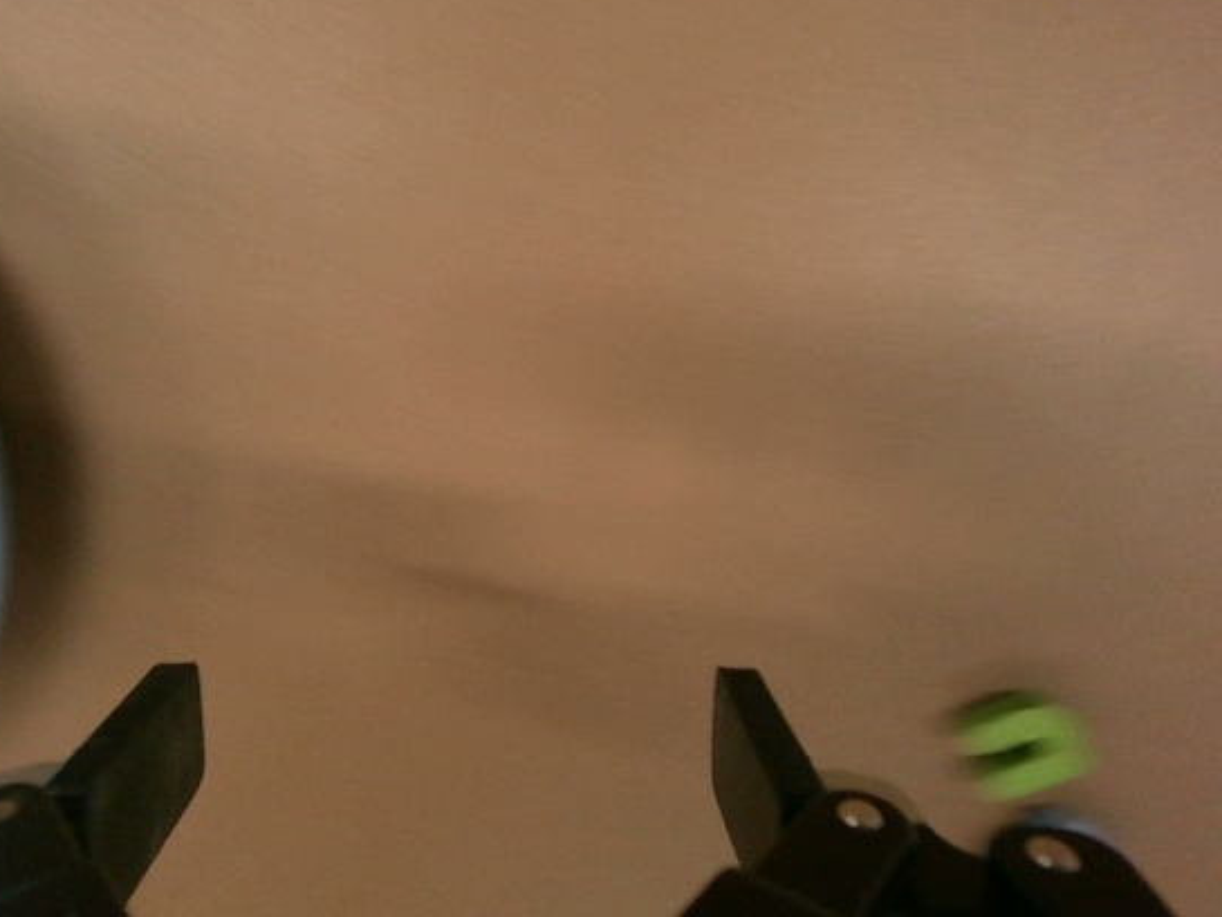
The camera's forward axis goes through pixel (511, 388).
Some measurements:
Q1. Estimate the camera-relative 3D coordinates of the green letter. Units: cm. Axes: x forward, y left, z up.
A1. (22.6, -13.5, -9.4)

